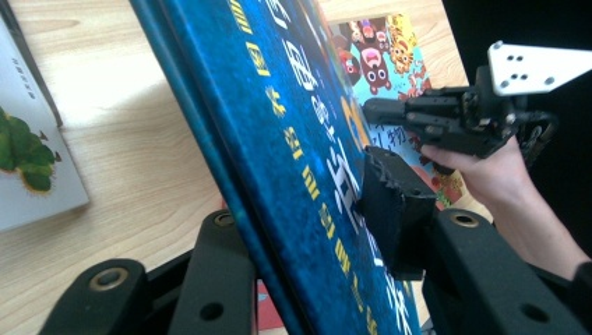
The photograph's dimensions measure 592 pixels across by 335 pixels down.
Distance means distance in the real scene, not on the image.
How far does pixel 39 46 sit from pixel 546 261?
47.9 centimetres

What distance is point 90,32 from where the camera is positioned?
0.219 metres

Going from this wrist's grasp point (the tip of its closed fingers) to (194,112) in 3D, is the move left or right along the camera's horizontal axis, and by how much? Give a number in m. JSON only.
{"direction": "left", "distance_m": 0.029}

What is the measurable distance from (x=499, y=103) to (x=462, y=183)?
19.5 cm

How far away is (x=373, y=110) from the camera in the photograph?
1.052 ft

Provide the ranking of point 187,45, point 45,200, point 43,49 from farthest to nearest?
point 43,49
point 45,200
point 187,45

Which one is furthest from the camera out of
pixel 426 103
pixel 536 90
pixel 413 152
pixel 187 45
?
pixel 413 152

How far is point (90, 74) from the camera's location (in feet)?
0.710

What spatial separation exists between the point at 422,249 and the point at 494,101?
0.744 feet

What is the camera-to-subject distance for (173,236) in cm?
23.3

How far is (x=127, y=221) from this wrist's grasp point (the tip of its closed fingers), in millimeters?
173

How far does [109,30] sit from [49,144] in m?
0.102

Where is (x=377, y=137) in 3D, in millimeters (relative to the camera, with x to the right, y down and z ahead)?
(90, -33, 335)

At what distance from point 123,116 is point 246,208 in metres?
0.208

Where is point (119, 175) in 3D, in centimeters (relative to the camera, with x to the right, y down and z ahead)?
(-12.8, 0.5, 21.9)

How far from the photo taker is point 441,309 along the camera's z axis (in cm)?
7.1

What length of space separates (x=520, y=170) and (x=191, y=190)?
31.2cm

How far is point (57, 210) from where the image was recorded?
166 mm

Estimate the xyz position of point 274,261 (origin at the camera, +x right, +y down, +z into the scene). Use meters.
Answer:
(-0.004, 0.019, 0.063)

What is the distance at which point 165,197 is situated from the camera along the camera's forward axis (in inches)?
9.18

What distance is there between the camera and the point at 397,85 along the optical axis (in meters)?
0.365

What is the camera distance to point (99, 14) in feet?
0.735

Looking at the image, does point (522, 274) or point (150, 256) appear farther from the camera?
point (150, 256)

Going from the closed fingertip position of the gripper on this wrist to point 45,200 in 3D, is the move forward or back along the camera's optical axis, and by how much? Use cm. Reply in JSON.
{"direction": "forward", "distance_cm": 4.8}

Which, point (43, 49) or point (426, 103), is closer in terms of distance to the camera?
point (43, 49)

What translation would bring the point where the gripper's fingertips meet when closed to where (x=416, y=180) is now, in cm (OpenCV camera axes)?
(2.4, 0.2, -2.6)

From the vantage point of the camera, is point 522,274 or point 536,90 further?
point 536,90
